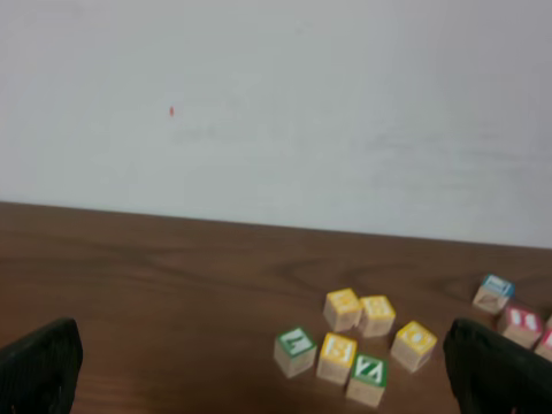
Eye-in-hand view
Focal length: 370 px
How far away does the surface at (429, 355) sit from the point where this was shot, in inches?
about 15.2in

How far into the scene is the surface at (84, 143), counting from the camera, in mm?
about 525mm

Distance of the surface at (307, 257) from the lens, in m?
about 0.518m

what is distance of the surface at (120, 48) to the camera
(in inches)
about 18.0in

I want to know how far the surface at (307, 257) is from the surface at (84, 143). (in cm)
about 35.8cm

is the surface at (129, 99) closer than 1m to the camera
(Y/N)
Y

